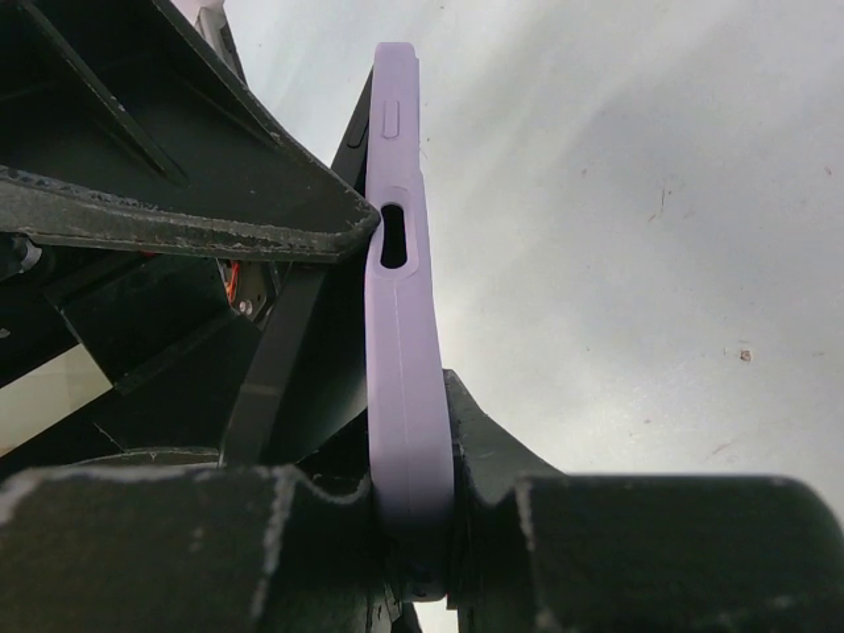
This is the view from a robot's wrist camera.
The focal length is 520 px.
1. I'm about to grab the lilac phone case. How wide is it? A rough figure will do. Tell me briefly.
Approximately 12 mm.
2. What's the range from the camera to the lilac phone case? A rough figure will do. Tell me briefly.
The depth is 90 mm.
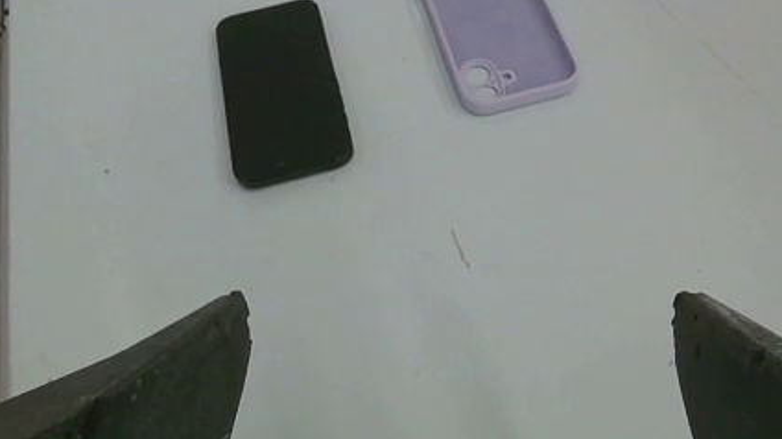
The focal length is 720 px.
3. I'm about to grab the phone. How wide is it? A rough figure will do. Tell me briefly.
Approximately 71 mm.
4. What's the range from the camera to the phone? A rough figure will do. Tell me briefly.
The depth is 451 mm.
